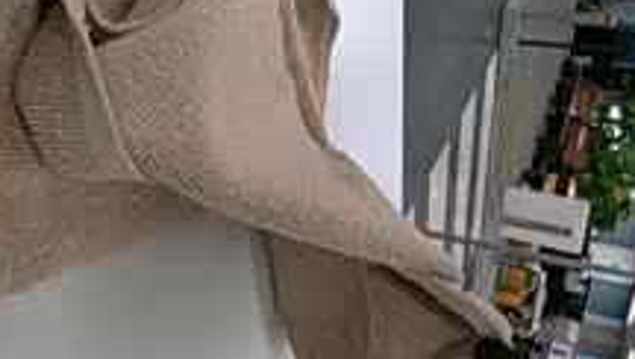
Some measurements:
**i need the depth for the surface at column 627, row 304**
Approx. 1113 cm.

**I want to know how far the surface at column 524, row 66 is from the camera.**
Approx. 821 cm.

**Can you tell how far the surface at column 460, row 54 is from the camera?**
Approx. 503 cm.

